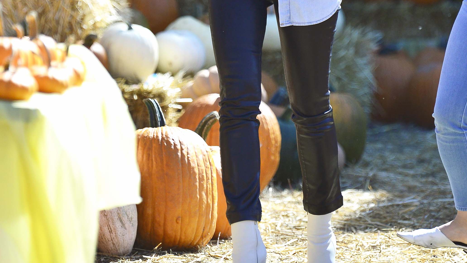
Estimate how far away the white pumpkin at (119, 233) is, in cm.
650.0
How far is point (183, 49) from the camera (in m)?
9.820
